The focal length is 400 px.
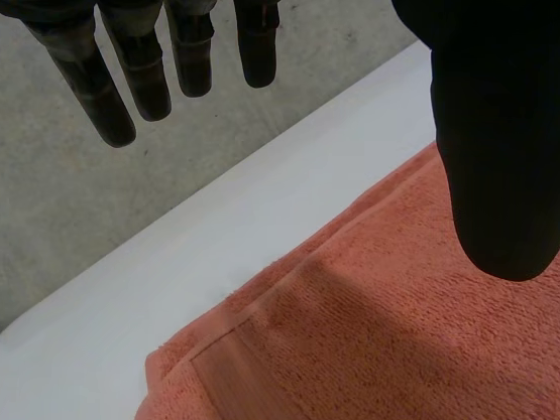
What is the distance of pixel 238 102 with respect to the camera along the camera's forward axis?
680 mm

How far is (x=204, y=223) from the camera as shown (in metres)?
0.53

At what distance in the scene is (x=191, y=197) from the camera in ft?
2.19

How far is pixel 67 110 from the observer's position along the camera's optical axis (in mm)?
583

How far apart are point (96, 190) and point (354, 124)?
40.7 cm

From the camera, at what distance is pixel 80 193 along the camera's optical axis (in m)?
0.61

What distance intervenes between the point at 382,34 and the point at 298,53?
180 mm

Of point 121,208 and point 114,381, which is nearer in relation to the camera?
point 114,381

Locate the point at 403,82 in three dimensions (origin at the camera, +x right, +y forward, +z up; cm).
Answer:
(18.4, 60.3, 19.1)

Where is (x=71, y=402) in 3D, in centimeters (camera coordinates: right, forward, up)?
(-17.0, 31.0, -15.7)

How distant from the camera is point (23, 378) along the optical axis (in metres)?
0.40

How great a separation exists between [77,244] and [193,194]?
20.1 centimetres

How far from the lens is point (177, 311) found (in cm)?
35.6

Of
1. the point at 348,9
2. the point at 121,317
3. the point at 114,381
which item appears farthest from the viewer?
the point at 348,9

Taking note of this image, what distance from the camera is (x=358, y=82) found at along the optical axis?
749 millimetres

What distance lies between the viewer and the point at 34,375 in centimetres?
39.2

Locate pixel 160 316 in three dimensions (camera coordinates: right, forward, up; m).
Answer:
(-0.111, 0.362, -0.100)

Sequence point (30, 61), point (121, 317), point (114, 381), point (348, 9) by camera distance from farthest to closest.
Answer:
point (348, 9) > point (30, 61) > point (121, 317) > point (114, 381)

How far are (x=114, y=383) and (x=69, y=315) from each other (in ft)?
0.76

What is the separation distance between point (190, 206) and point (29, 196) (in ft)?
0.78

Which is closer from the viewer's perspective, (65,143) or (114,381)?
(114,381)

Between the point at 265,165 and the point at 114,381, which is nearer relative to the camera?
the point at 114,381

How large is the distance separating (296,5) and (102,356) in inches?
24.38
